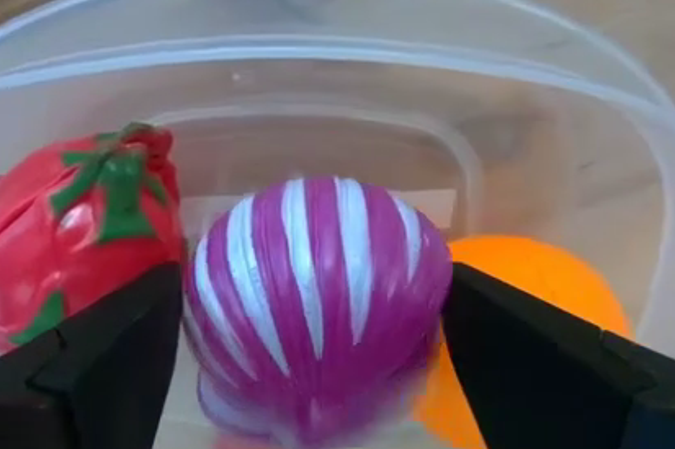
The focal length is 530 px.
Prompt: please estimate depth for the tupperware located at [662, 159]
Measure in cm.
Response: 13.8 centimetres

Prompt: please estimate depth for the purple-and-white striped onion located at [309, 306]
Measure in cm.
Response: 8.3 centimetres

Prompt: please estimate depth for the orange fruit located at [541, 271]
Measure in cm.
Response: 11.6 centimetres

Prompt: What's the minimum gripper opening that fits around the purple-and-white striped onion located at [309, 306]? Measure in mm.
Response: 45 millimetres

